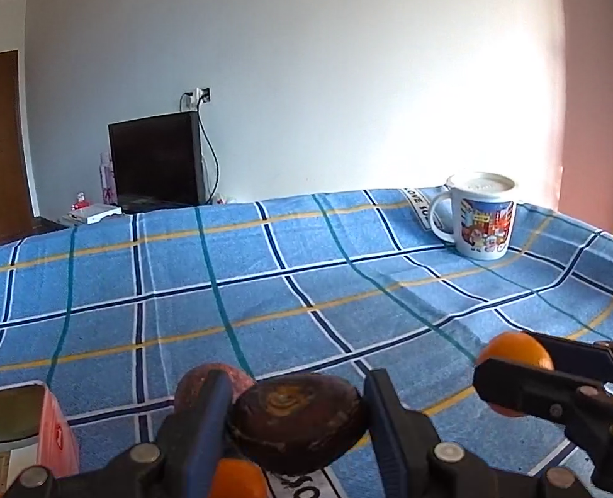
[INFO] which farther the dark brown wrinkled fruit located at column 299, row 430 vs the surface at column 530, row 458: the surface at column 530, row 458
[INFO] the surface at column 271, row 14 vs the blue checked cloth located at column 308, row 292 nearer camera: the blue checked cloth located at column 308, row 292
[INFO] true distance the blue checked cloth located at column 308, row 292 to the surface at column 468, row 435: 0.214m
